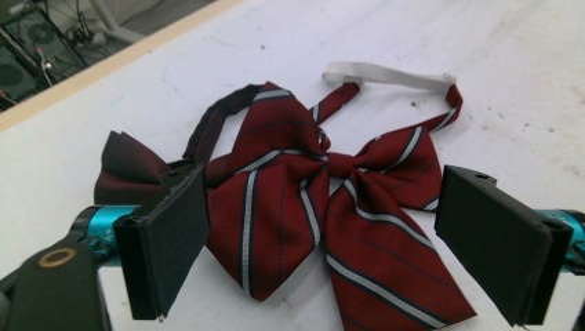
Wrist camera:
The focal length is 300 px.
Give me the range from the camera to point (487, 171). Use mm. 188 millimeters
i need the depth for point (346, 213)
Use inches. 6.8 inches
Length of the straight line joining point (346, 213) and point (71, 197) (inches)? 7.8 inches
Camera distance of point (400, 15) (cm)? 29.6 centimeters
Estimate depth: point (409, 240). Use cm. 15.9 centimeters
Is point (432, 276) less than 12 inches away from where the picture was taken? yes
